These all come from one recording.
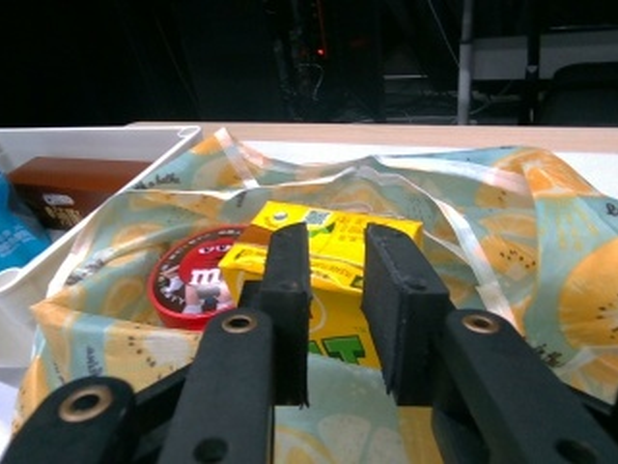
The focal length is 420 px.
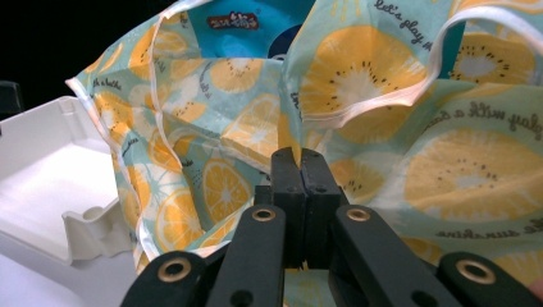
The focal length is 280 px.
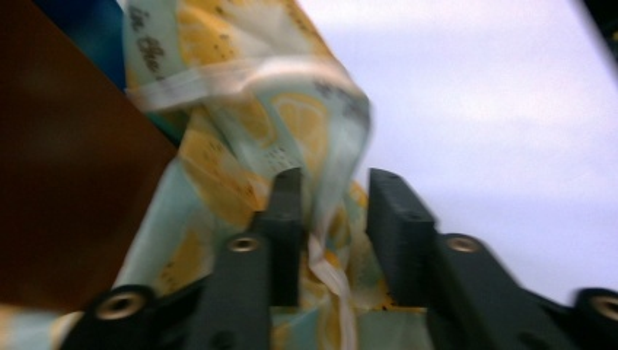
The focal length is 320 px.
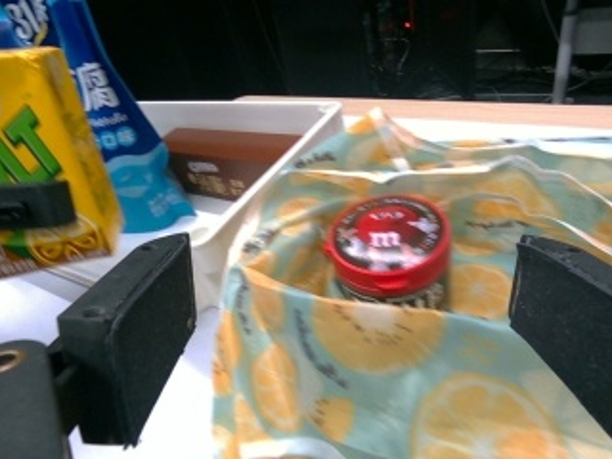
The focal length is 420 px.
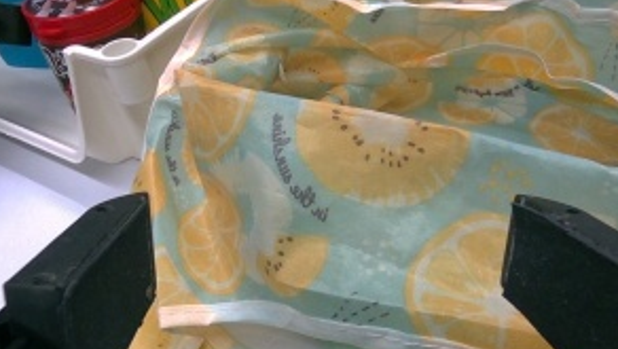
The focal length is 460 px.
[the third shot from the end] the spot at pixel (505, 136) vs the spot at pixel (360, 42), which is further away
the spot at pixel (360, 42)

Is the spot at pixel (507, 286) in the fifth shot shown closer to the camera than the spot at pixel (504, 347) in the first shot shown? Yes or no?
no

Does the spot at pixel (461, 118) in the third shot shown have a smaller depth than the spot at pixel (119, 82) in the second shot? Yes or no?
yes

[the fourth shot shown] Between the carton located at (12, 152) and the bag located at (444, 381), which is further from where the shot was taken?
the carton

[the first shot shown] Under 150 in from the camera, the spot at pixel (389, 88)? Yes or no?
yes

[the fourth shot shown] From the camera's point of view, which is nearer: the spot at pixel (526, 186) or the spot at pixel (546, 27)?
the spot at pixel (526, 186)

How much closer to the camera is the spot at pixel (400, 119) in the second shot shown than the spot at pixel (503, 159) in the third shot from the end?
1.3 in

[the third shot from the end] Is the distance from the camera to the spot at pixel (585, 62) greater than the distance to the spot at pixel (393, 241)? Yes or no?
yes

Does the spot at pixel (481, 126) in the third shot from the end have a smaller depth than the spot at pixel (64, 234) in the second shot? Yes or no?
yes

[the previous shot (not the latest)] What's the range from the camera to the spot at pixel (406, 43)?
approximately 75.4 in

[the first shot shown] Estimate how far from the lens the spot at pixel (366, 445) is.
approximately 4.4 in

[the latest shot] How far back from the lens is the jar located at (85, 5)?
approximately 10.0 in

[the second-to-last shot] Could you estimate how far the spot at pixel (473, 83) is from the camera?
approximately 61.0 in

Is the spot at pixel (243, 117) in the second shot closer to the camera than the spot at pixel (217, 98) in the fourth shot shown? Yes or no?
yes

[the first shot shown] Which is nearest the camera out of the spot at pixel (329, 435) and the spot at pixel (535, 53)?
the spot at pixel (329, 435)

